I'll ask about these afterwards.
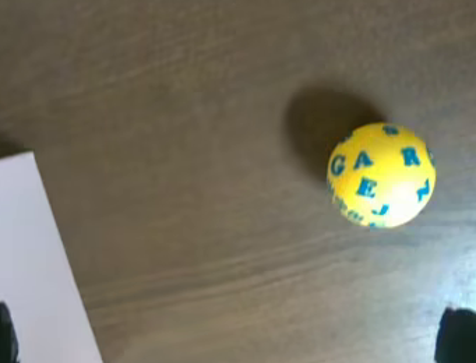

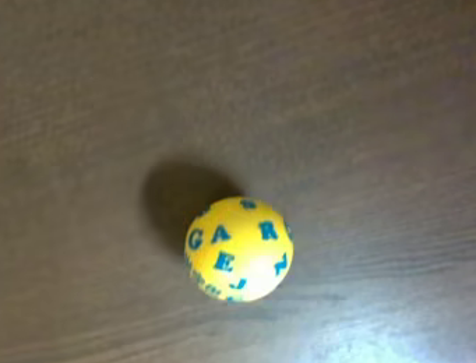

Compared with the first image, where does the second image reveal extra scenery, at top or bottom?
top
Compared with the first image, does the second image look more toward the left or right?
right
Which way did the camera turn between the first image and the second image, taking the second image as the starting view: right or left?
left
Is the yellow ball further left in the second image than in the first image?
yes
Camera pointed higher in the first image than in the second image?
no
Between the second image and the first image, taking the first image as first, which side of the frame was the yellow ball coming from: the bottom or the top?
the top
